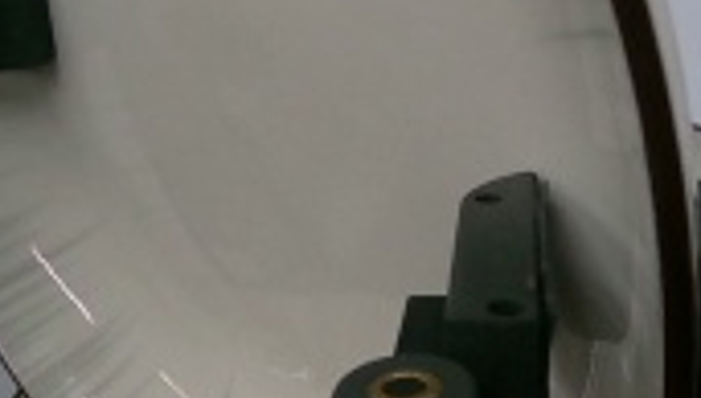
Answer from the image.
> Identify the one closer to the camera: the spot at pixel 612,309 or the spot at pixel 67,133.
spot at pixel 612,309
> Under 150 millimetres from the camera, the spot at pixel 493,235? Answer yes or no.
Yes
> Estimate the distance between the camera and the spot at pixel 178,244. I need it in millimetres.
189
